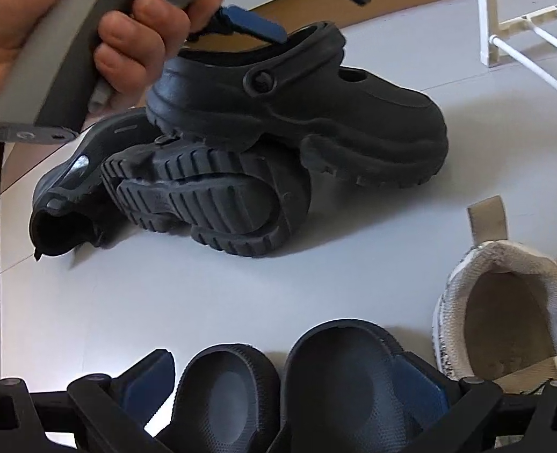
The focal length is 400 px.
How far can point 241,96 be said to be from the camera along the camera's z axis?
28.2 centimetres

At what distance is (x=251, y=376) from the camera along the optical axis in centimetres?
27.7

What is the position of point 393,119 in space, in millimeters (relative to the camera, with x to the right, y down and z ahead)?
(90, -86, 299)

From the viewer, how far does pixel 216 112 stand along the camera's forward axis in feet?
0.939

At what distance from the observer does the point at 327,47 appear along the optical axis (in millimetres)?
283

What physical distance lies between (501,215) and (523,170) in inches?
7.01

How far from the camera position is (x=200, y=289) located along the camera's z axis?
0.401 meters

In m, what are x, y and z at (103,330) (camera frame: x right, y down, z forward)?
(-0.209, 0.120, 0.432)

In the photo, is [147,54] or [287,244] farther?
[287,244]

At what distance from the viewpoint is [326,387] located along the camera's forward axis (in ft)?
0.851

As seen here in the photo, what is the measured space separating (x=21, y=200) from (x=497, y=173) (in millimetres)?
923

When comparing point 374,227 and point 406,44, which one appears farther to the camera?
point 406,44

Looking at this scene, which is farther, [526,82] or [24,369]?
[24,369]

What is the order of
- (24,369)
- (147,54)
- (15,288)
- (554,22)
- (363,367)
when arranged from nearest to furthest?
(147,54) → (363,367) → (554,22) → (24,369) → (15,288)

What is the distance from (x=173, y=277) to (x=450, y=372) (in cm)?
31.9

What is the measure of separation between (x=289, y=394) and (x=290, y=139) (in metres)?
0.189

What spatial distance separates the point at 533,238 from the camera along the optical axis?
0.280m

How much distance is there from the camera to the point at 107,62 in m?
0.163

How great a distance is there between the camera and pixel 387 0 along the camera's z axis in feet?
1.726

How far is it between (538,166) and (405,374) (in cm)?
30.0

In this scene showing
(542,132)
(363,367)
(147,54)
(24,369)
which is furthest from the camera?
(24,369)

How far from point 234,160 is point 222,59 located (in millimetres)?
82

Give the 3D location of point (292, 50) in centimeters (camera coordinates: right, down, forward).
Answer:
(1.0, -13.1, 27.6)
